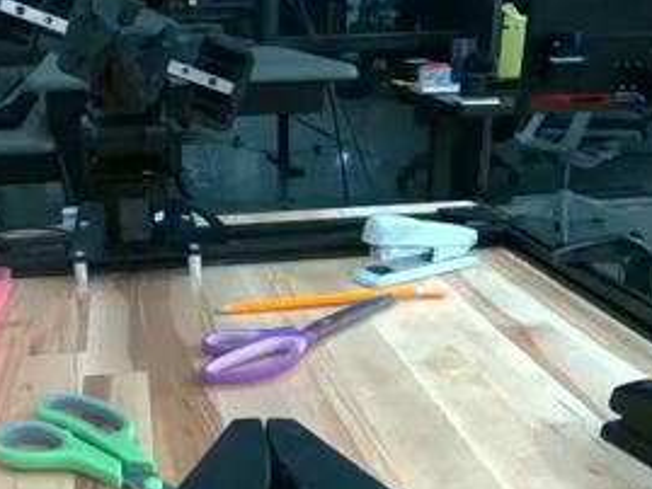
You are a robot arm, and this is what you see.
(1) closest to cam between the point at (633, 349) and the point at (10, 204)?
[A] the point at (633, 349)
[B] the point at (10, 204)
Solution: [A] the point at (633, 349)
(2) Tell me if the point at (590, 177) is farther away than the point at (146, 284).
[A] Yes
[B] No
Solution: [A] Yes
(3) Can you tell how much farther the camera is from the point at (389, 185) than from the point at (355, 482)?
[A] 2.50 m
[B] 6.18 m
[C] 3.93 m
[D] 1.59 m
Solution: [C] 3.93 m
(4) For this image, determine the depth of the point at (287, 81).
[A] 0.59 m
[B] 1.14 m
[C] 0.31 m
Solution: [B] 1.14 m
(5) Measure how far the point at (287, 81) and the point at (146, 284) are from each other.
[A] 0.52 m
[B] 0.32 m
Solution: [A] 0.52 m
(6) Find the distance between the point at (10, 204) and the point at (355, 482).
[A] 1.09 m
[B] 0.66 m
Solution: [A] 1.09 m
